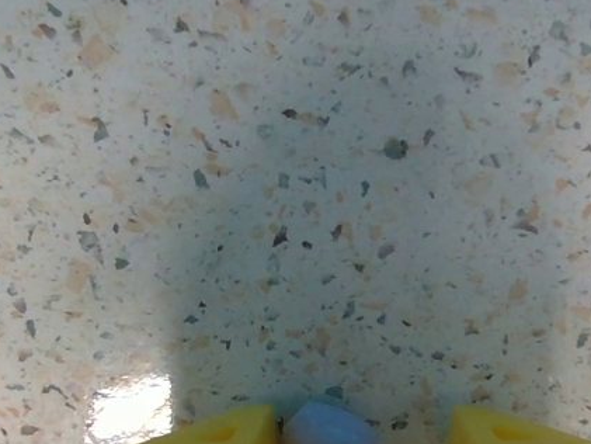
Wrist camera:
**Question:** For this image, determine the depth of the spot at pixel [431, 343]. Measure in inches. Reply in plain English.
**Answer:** The z-distance from the camera to the spot at pixel [431, 343] is 3.5 in.

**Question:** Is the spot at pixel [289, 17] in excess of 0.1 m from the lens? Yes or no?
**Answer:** No.

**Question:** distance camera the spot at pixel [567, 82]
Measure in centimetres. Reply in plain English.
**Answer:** Measured from the camera, the spot at pixel [567, 82] is 8.0 cm away.

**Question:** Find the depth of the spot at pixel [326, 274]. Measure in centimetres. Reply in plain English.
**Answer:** Measured from the camera, the spot at pixel [326, 274] is 8.9 cm away.

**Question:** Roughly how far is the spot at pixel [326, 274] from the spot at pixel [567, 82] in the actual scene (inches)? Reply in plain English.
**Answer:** In the real scene, the spot at pixel [326, 274] and the spot at pixel [567, 82] are separated by 1.9 in, point to point.

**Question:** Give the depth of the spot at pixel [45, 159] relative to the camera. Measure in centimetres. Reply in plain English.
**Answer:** The spot at pixel [45, 159] has a depth from the camera of 9.0 cm.

